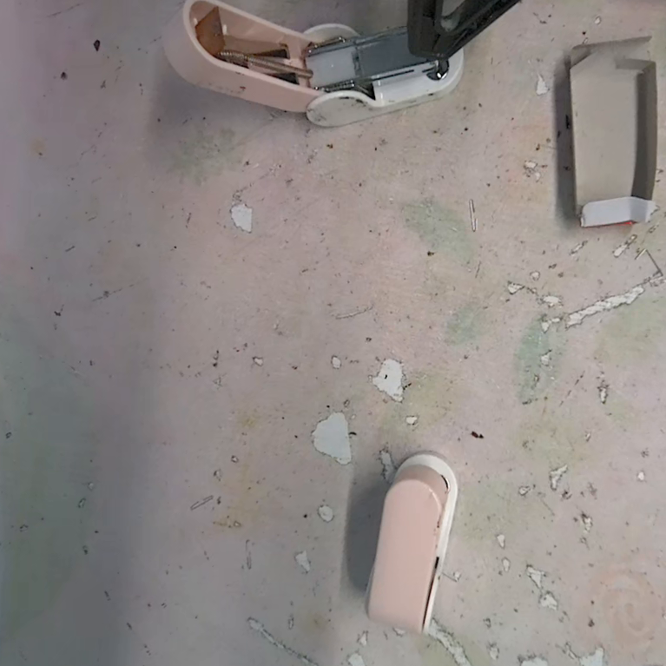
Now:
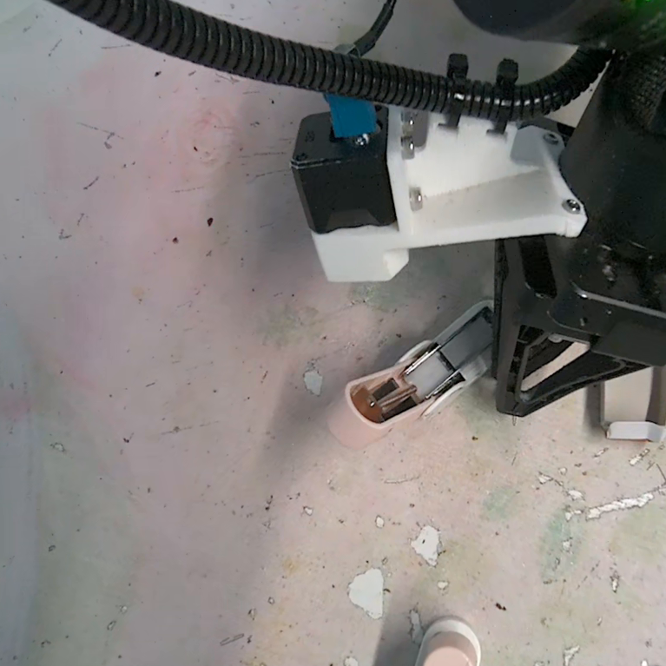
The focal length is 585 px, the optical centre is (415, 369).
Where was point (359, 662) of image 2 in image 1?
[334, 510]
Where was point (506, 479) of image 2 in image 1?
[471, 295]
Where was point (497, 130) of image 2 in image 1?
out of view
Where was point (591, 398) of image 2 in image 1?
[563, 185]
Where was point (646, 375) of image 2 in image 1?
[627, 146]
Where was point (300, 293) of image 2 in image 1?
[211, 114]
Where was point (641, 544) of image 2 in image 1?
[631, 346]
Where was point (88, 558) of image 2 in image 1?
[45, 439]
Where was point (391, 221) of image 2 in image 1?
moved
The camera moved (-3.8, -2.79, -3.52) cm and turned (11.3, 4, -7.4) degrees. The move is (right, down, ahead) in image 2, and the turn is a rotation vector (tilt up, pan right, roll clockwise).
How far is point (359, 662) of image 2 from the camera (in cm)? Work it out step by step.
Match in image 1: (334, 510)
Lens distortion: small, but non-square pixels can throw off triangulation
Estimated depth ≈ 27.7 cm
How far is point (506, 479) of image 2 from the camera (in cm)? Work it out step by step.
Match in image 1: (471, 295)
Lens distortion: small, but non-square pixels can throw off triangulation
Estimated depth ≈ 28.5 cm
